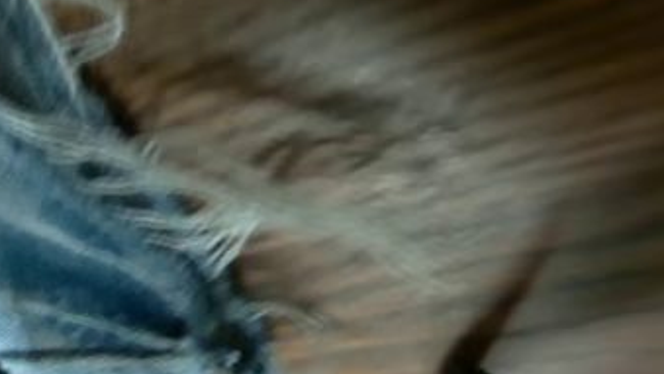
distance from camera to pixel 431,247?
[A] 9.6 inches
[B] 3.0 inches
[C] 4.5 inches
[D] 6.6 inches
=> B
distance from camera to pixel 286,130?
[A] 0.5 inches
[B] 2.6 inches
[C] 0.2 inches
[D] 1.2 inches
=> B
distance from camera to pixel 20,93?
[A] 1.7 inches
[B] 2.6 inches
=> B
